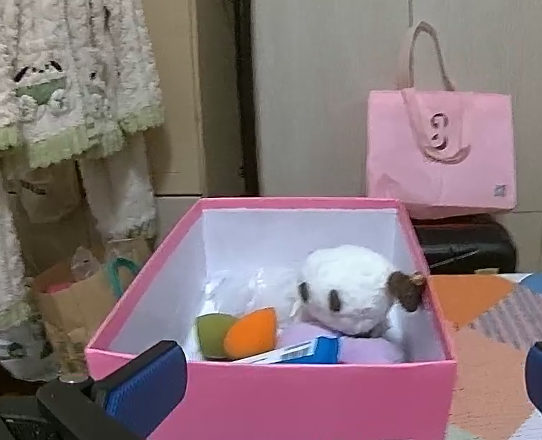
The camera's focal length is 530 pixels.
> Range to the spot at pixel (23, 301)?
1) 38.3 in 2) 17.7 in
1
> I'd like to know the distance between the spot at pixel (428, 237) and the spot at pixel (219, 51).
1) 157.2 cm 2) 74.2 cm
2
